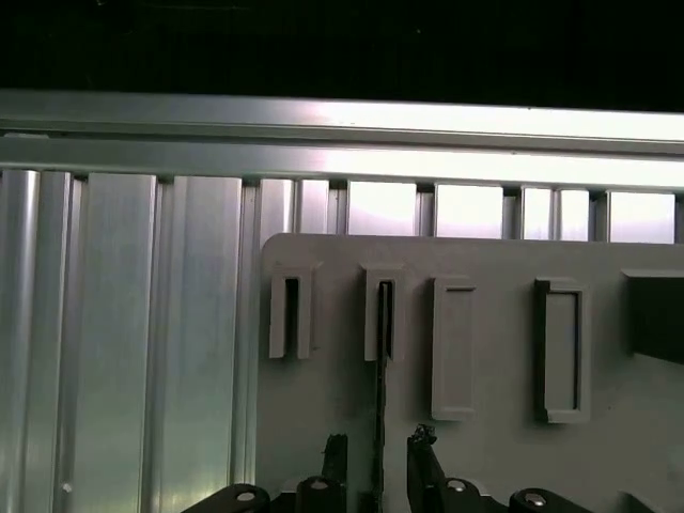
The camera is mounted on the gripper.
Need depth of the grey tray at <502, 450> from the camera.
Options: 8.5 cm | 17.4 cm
17.4 cm
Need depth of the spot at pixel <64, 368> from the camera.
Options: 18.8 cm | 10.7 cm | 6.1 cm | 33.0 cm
18.8 cm
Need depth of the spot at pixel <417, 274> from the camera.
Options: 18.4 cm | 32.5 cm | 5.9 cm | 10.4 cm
18.4 cm
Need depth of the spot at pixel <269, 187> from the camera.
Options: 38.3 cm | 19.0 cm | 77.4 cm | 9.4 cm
19.0 cm
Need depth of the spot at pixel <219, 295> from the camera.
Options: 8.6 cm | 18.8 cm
18.8 cm
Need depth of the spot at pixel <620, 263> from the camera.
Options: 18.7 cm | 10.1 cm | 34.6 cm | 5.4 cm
18.7 cm
